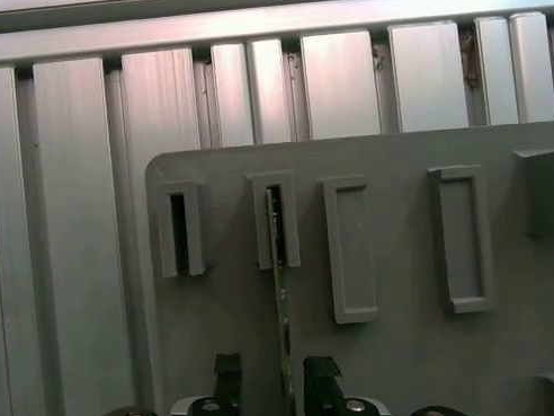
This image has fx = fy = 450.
(1) What's the camera's distance to the surface at [373, 86]? Roughly is fine.
Solution: 8 in, roughly.
(2) Give me the range from the camera to the slatted aluminium table at [79, 265]. Roughly is fine.
Solution: It's about 7 in away.
(3) Next, the distance between the grey holder plate at [427, 378] and the slotted holder block at [257, 219]. Roughly is fine.
Solution: The distance is about 4 in.
(4) Now find how far the slatted aluminium table at [79, 265] is from the surface at [131, 245]. Roughly is fine.
Solution: Roughly 1 in in a straight line.
(5) What's the distance from my viewpoint to the surface at [505, 220]? Roughly is fine.
Solution: About 8 in from the camera.
(6) I need to know which of the surface at [341, 412] and the grey holder plate at [427, 378] is farther from the camera.
Solution: The farther one is the grey holder plate at [427, 378].
